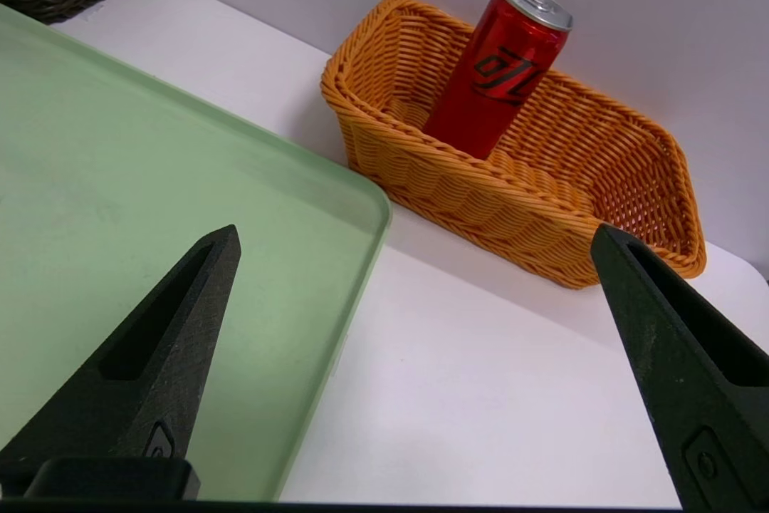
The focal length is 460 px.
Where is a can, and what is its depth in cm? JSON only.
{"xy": [495, 78], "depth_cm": 30.0}
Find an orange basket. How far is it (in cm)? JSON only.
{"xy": [484, 199], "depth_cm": 32.2}
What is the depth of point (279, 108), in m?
0.404
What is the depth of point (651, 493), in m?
0.295
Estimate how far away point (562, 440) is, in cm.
29.7
